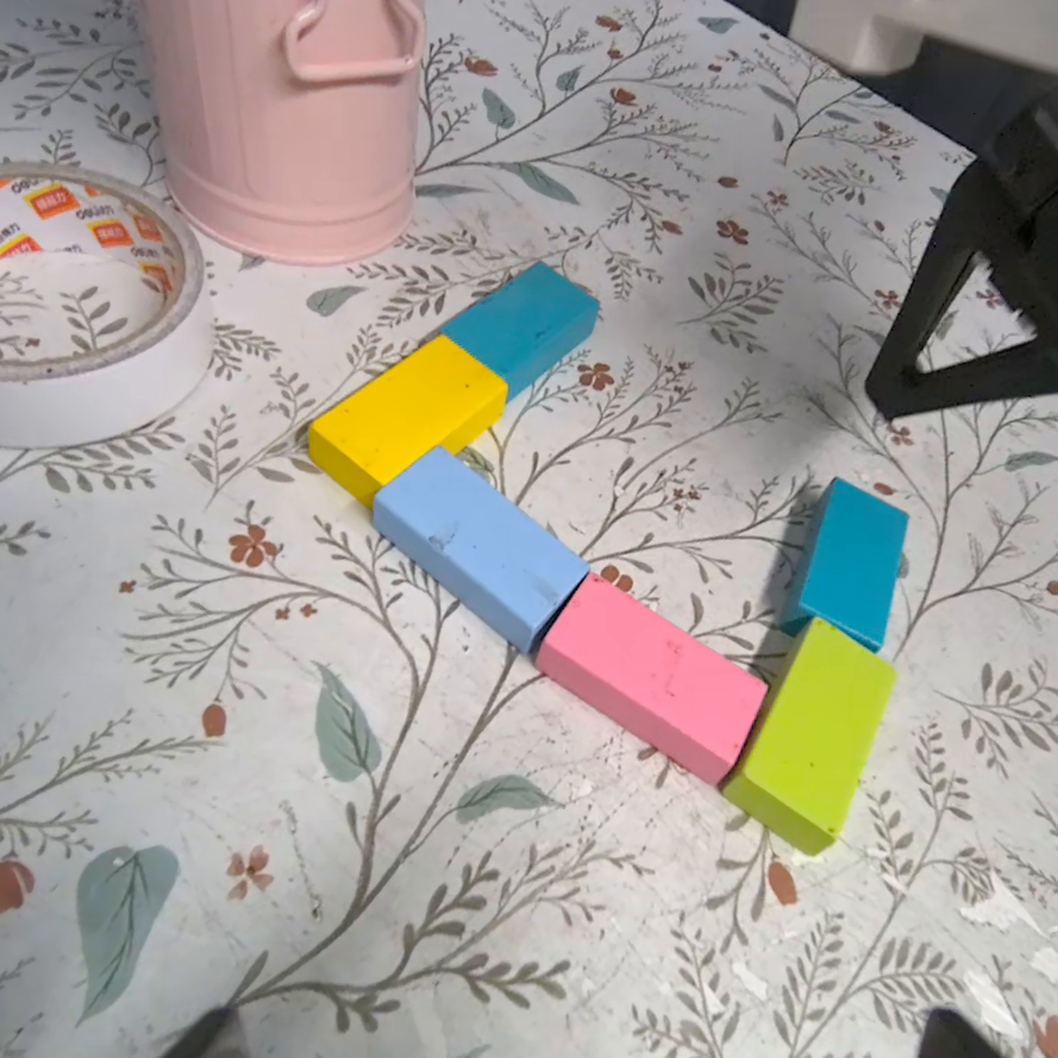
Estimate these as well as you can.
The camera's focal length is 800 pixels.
[request] What's the actual width across the teal block seen at (529, 323)?
[reply] 3.3 cm
[request] the depth at the teal block seen at (529, 323)?
[reply] 28.8 cm
